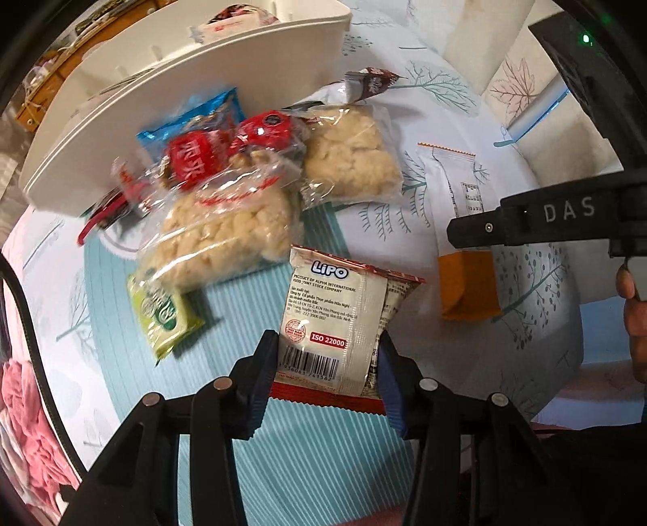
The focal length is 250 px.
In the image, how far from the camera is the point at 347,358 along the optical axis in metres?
0.106

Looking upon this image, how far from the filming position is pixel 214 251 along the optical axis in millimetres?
125

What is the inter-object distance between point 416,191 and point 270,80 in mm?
145

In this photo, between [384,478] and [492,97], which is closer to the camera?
[384,478]

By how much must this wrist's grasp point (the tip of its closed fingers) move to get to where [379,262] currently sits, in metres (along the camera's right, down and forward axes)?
(0.035, -0.042, 0.021)

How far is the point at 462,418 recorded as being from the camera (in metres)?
0.061

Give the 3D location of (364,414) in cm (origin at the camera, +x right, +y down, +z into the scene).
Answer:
(2.6, 8.7, 13.6)

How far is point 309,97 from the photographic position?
0.170 meters

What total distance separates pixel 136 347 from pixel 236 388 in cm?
12.4

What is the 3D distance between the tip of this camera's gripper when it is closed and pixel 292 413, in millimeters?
54

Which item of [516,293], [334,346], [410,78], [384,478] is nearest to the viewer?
[334,346]

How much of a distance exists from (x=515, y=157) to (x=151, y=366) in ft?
1.179

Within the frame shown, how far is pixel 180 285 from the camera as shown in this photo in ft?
0.431

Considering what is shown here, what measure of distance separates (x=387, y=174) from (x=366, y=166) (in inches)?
0.68

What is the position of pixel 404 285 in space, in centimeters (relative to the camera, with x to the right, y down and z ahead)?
(3.7, 0.5, 10.9)

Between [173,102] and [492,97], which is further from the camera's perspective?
[492,97]

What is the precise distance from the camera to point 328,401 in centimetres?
10.5

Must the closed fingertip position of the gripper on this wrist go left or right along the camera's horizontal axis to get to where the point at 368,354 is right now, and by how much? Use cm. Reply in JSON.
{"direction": "right", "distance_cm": 2.0}

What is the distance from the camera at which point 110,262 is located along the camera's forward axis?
146 millimetres

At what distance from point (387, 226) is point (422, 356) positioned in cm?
8.6

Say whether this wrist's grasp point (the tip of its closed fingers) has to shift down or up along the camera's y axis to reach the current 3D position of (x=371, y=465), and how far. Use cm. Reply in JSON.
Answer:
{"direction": "down", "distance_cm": 9.5}

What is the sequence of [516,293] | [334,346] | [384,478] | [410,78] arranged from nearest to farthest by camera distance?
[334,346] < [384,478] < [516,293] < [410,78]

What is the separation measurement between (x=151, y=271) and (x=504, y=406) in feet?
0.616

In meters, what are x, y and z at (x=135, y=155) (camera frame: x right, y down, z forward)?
(-0.163, -0.104, 0.154)

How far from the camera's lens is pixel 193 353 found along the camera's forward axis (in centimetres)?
14.0

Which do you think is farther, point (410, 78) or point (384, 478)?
point (410, 78)

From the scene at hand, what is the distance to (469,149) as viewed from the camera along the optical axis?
16.8 cm
